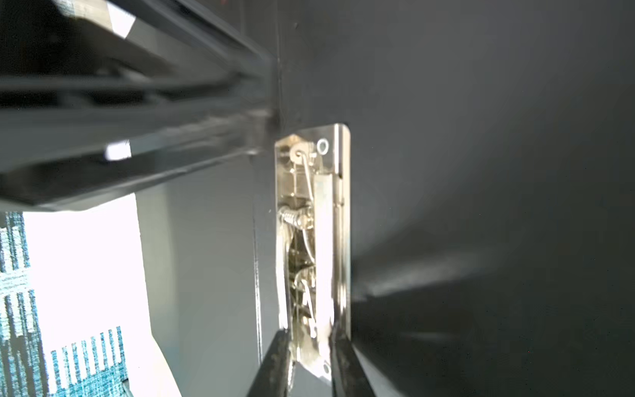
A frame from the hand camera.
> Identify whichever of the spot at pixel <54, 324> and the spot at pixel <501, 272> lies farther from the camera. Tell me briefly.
Looks like the spot at pixel <54, 324>.
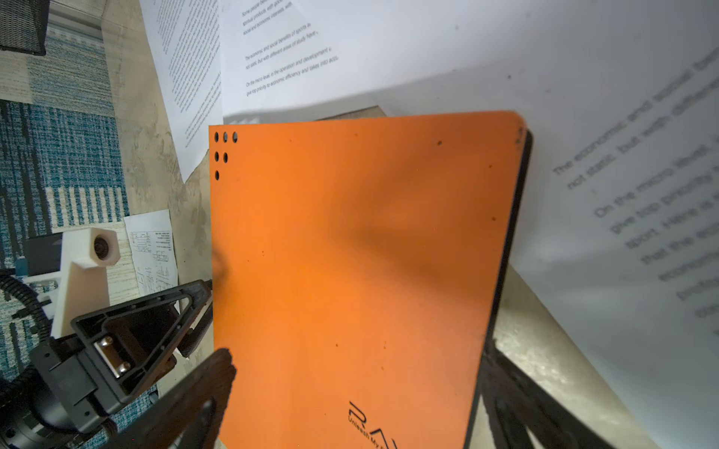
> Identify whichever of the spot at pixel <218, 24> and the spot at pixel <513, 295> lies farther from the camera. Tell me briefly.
Looks like the spot at pixel <218, 24>.
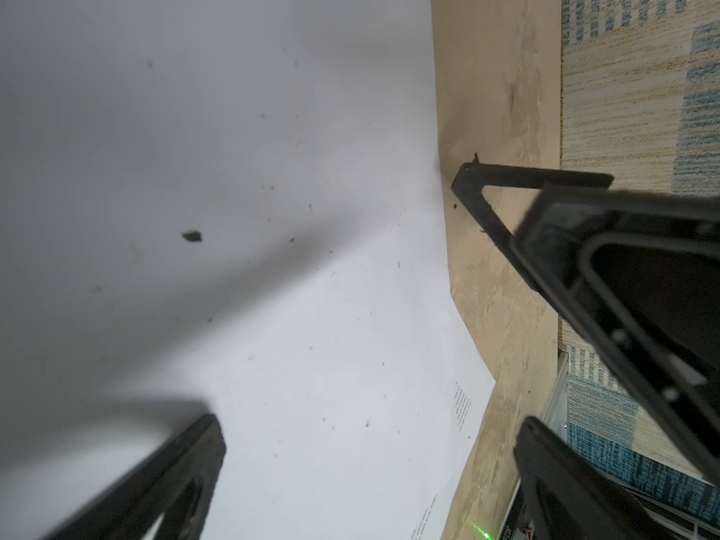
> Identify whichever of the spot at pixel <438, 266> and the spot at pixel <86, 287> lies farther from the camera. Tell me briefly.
Looks like the spot at pixel <438, 266>.
